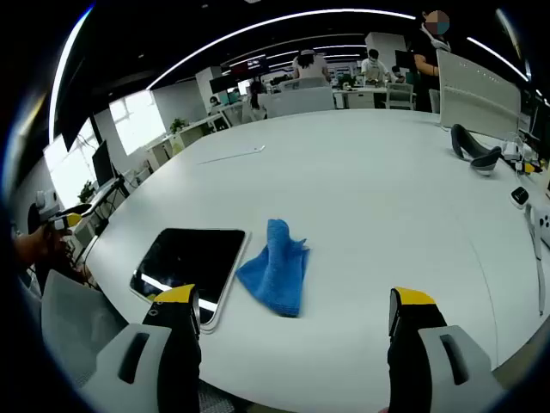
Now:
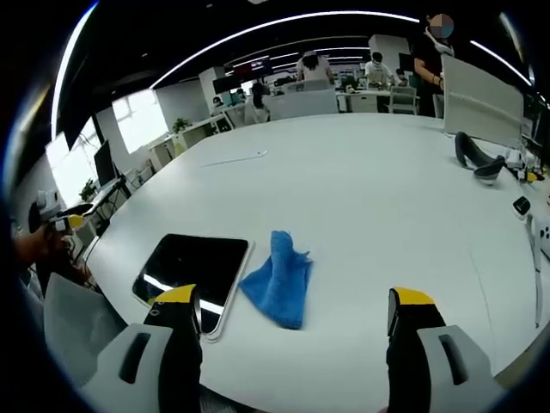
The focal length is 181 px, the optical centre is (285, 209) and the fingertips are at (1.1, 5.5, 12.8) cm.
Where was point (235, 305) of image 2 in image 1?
[231, 294]
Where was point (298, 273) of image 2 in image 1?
[295, 260]
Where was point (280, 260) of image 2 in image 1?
[277, 247]
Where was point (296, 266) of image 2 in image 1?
[292, 254]
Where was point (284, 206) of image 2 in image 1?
[280, 197]
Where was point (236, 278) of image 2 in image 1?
[233, 267]
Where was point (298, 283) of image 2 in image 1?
[295, 271]
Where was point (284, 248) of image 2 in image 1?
[280, 235]
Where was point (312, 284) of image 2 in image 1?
[309, 272]
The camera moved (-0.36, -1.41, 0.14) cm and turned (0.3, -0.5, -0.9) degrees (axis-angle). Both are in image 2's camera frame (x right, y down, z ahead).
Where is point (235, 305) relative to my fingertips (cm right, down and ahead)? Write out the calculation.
Match in image 1: (231, 294)
Lens distortion: too large to triangulate
Depth by eye ≈ 19.8 cm
Right of the camera ≈ -6.4 cm
Down from the camera ≈ 12.1 cm
Offset = (right, down, depth) − fingertips = (-6.4, 12.1, 19.8) − (1.1, 5.5, 12.8) = (-7.5, 6.6, 7.0) cm
Would closing now pinch that exact spot? no
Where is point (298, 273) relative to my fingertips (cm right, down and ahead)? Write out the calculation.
Match in image 1: (295, 260)
Lens distortion: too large to triangulate
Depth by eye ≈ 21.2 cm
Right of the camera ≈ 1.6 cm
Down from the camera ≈ 7.8 cm
Offset = (right, down, depth) − fingertips = (1.6, 7.8, 21.2) − (1.1, 5.5, 12.8) = (0.5, 2.3, 8.4) cm
Would closing now pinch that exact spot? no
